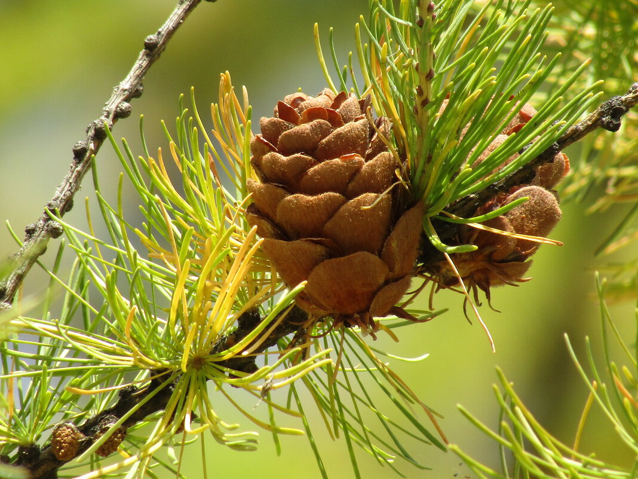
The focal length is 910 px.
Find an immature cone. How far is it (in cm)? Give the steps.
Position in the image: (334, 208)
Edges: (299, 93), (370, 329)
Span in pixels = sqrt((370 - 299)**2 + (329 - 93)**2) = 246 px
Real span ~ 3.1 cm
Distance = focal length * real span / span in pixels = 910 * 3.1 / 246 = 11.5 cm
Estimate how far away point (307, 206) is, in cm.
11.3
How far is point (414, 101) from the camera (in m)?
0.118
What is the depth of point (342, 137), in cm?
11.5
